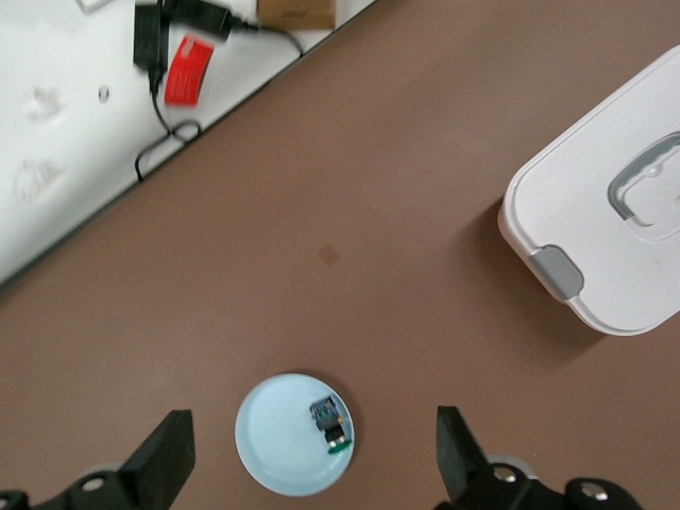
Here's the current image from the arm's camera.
In gripper terms, how much left/right and up/down until the tool tip points at the white container at pixel <589, 215>, in millimeters? 290 mm right and 86 mm up
What is the remaining forward travel for the fingers to reach the white container at pixel <589, 215>, in millimeters? 311 mm
